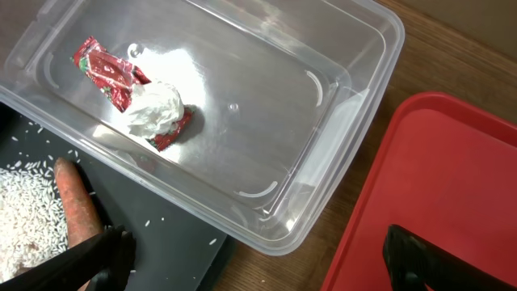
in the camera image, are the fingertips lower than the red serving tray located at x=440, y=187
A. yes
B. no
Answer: A
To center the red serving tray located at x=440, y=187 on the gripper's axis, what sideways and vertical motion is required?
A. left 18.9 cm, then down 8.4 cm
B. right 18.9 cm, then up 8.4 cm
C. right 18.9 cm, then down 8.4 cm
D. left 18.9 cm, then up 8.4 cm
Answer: C
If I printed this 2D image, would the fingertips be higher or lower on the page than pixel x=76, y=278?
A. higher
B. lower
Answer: A
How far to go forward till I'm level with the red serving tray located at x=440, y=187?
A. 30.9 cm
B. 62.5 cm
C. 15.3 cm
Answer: C
